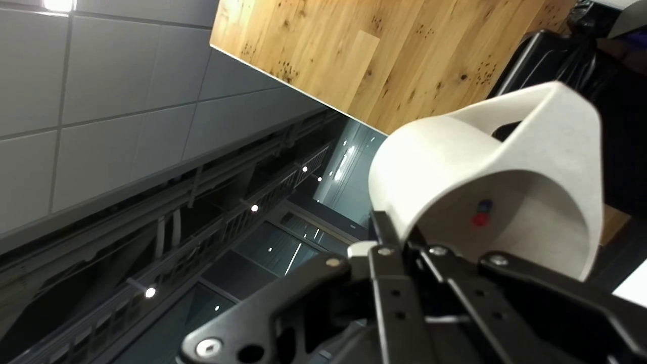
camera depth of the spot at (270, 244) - 5.88 meters
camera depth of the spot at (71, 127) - 1.99 meters
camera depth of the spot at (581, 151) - 0.15 meters
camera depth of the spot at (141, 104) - 2.37 meters
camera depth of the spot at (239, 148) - 4.39 meters
